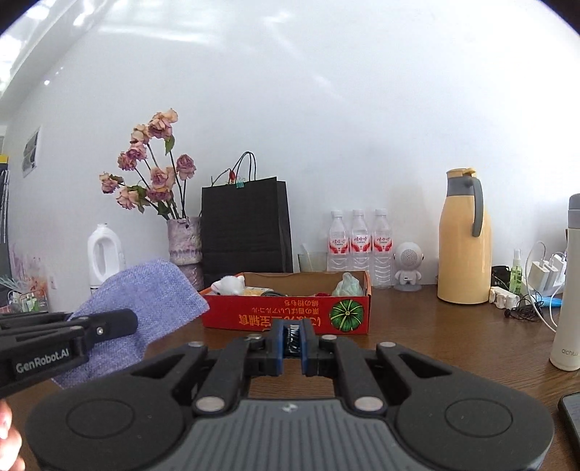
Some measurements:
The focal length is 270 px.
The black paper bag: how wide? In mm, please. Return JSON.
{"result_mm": 264}

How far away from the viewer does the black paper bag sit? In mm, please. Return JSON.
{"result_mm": 734}

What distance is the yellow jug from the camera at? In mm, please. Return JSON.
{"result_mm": 499}

